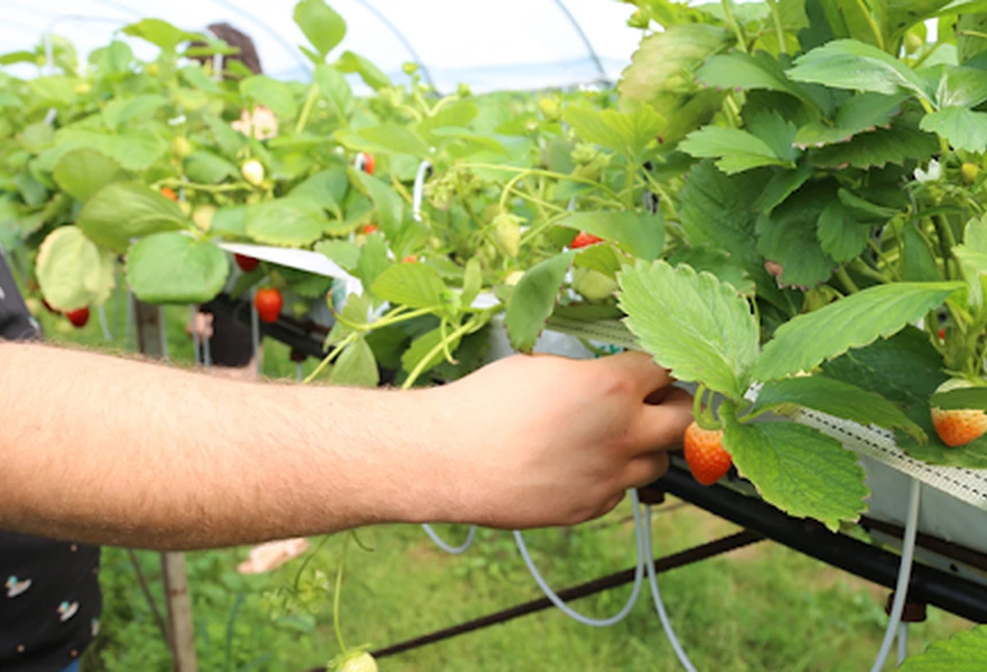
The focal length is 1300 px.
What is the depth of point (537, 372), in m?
0.737
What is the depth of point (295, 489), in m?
0.731
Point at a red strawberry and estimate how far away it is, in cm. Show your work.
Location: (958, 419)
Endpoints: (946, 381), (965, 444)
Size in pixels = sqrt((965 - 946)^2 + (444 - 381)^2) = 66 px
True size ≈ 3.2 cm
Depth = focal length * true size / size in pixels = 1300 * 3.2 / 66 = 63.0 cm
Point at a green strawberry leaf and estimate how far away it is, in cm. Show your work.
Location: (848, 326)
Endpoints: (754, 369), (960, 284)
Size in pixels = sqrt((960 - 754)^2 + (369 - 284)^2) = 223 px
True size ≈ 10.0 cm
Depth = focal length * true size / size in pixels = 1300 * 10.0 / 223 = 58.3 cm
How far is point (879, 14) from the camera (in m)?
0.681
